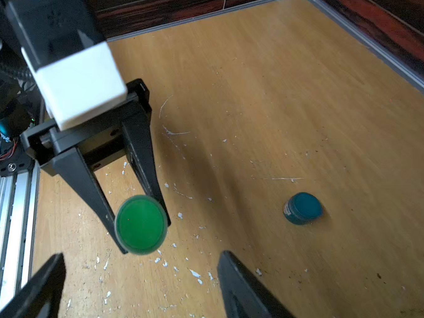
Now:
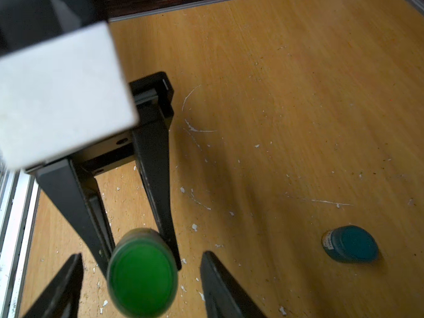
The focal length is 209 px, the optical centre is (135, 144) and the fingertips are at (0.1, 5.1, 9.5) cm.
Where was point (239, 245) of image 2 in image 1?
[218, 224]
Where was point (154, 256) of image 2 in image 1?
[149, 207]
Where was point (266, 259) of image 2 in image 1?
[241, 232]
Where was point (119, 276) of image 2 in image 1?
[124, 224]
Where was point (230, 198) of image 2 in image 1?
[208, 186]
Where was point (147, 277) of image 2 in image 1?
[145, 223]
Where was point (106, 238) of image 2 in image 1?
[108, 211]
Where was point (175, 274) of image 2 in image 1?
[165, 224]
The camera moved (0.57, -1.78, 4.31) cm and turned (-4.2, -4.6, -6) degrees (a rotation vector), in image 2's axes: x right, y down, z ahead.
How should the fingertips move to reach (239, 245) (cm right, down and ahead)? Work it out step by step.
In image 1: (218, 224)
Lens distortion: small
Corrected for the turn = (218, 224) rotated by (4.2, 4.6, 6) degrees = (227, 218)
Disparity in y = 218 - 245 = -27 px
Pixels from centre = 218 - 144 = 74 px
Depth = (focal length * move down - pixels from centre * move ahead) / disparity = (209 * (-1.78) - 74 * 4.31) / (-27) = (-372.02 - 318.94) / (-27) = -690.96 / (-27) = 25.6 cm
Right of the camera ≈ 12.7 cm
Down from the camera ≈ 11.5 cm
From the fingertips = (right, down, depth) - fingertips = (12.7, 11.5, 25.6) - (0.1, 5.1, 9.5) = (12.6, 6.4, 16.1) cm
Between the fingers? no
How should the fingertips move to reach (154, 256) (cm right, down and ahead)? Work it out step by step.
In image 1: (149, 207)
Lens distortion: small
Corrected for the turn = (149, 207) rotated by (4.2, 4.6, 6) degrees = (160, 193)
Disparity in y = 193 - 256 = -63 px
Pixels from centre = 193 - 144 = 49 px
Depth = (focal length * move down - pixels from centre * move ahead) / disparity = (209 * (-1.78) - 49 * 4.31) / (-63) = (-372.02 - 211.19) / (-63) = -583.21 / (-63) = 9.3 cm
Right of the camera ≈ 0.8 cm
Down from the camera ≈ 4.6 cm
From the fingertips = (right, down, depth) - fingertips = (0.8, 4.6, 9.3) - (0.1, 5.1, 9.5) = (0.7, -0.5, -0.2) cm
Between the fingers? yes
